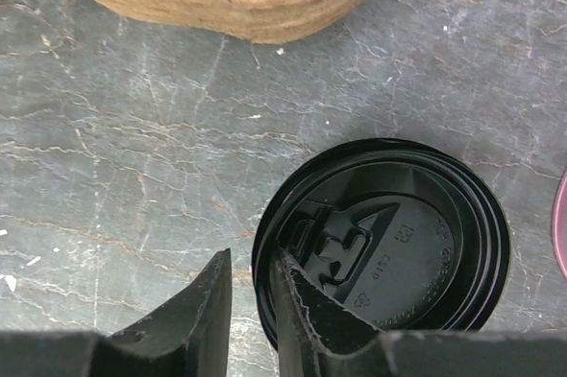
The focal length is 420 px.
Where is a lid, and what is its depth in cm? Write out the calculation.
Position in the image: (384, 216)
Endpoints: (254, 248), (506, 227)
Size in the image = √((506 - 254)² + (248 - 227)²) = 253 px
True size ≈ 9.3 cm
Distance from the camera = focal length × true size / size in the image = 420 × 9.3 / 253 = 15.4 cm
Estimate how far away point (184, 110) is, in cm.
17.4
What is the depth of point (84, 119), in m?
0.178
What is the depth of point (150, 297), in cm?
19.6
